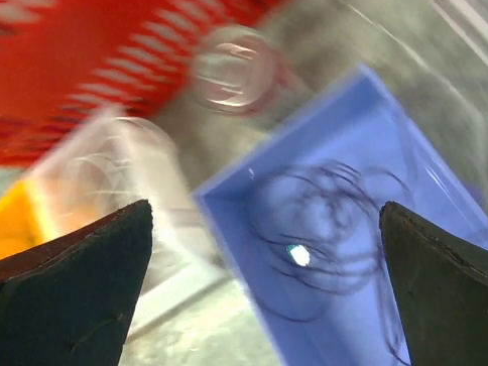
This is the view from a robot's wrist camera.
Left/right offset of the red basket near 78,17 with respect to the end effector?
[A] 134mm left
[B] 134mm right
A

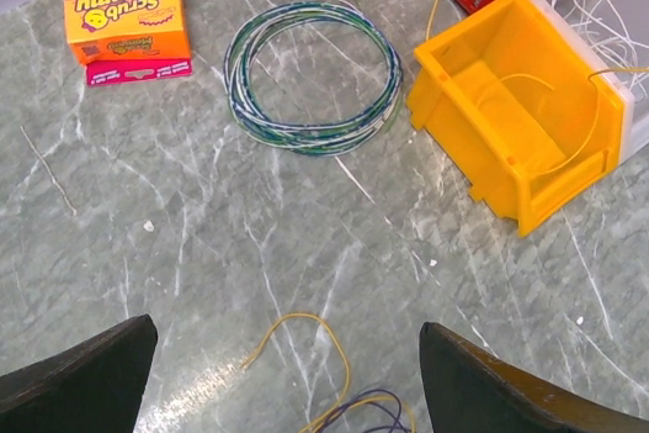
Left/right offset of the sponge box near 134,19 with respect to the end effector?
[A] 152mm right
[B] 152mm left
B

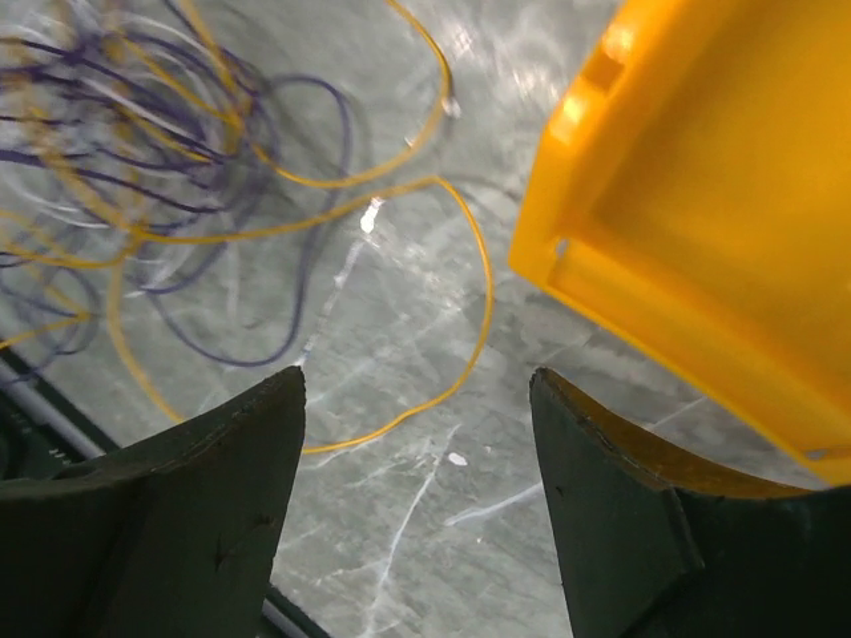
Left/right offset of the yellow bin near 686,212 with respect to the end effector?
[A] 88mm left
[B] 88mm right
B

